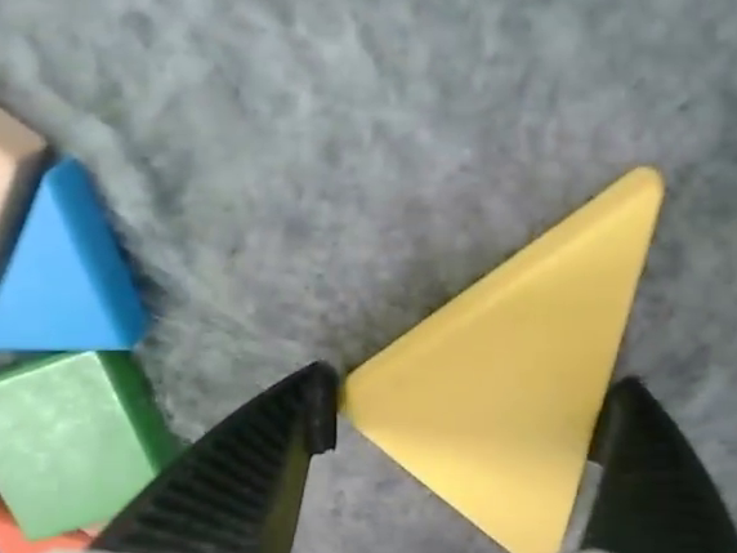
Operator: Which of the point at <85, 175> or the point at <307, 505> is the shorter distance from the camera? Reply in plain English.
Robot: Looks like the point at <85, 175>.
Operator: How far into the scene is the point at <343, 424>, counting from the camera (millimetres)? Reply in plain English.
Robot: I'd say 125 millimeters.
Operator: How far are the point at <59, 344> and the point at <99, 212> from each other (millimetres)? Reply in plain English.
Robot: Looks like 27 millimeters.
